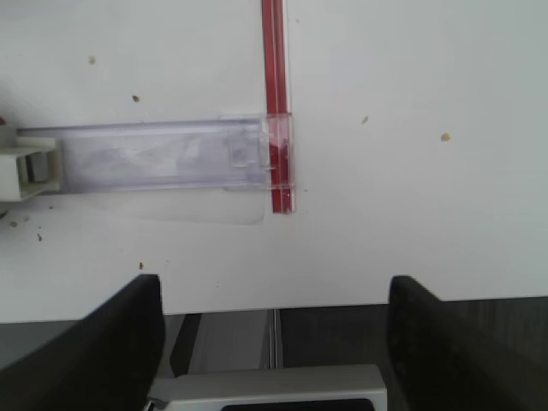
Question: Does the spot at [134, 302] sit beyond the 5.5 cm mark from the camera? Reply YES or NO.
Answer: YES

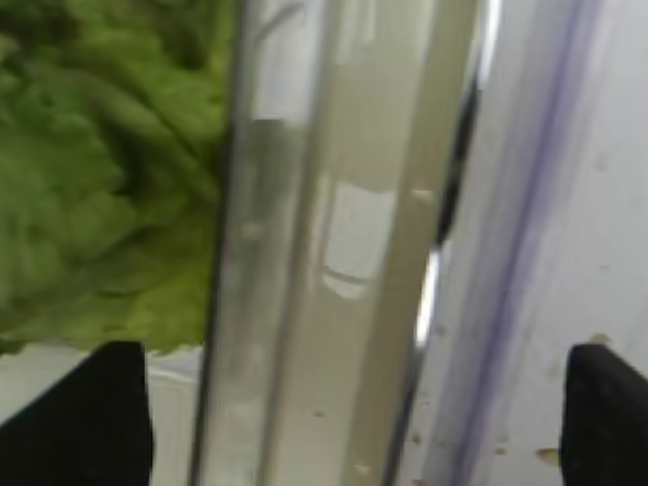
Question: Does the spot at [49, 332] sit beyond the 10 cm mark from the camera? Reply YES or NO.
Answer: YES

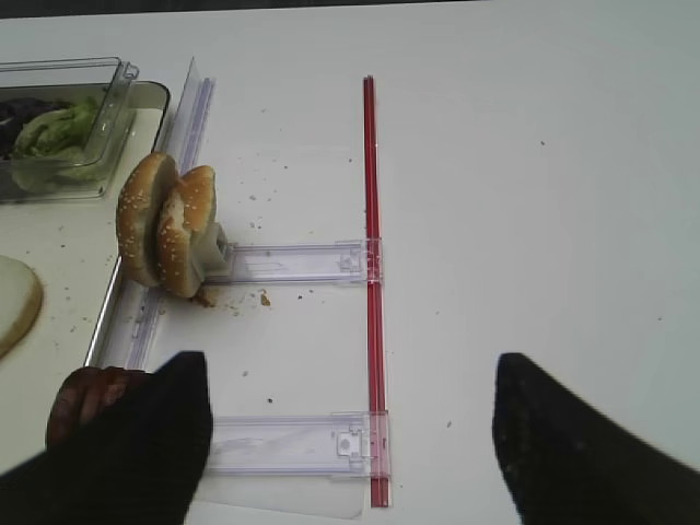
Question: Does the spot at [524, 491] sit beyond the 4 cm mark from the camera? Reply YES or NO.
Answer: YES

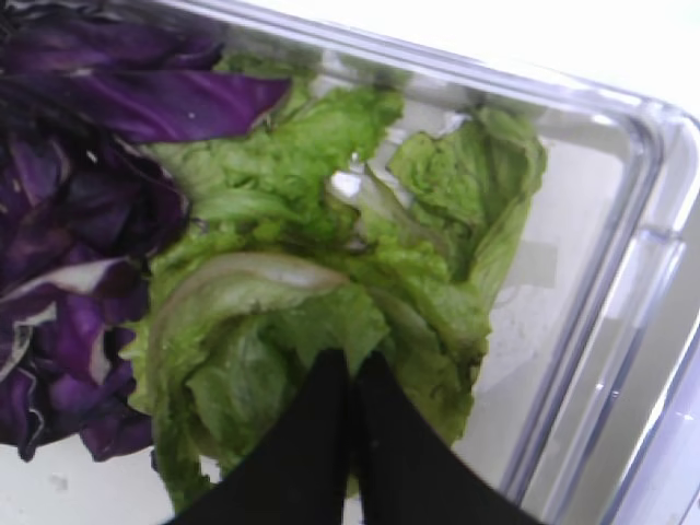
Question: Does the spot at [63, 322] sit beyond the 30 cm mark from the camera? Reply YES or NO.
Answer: NO

